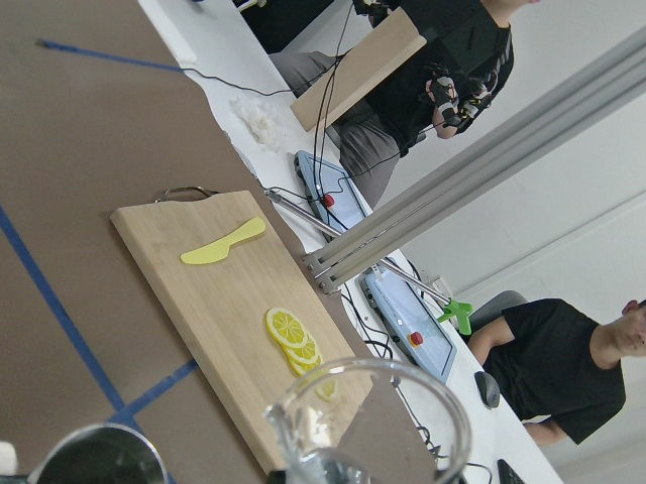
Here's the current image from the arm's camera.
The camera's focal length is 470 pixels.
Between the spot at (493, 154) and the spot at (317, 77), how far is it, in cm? 107.1 centimeters
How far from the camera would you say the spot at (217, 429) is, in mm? 436 millimeters
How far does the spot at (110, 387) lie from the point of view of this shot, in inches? 14.9 inches
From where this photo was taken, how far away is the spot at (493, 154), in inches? 22.6 inches
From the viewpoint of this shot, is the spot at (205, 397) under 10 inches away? nope
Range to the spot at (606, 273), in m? 2.296 meters
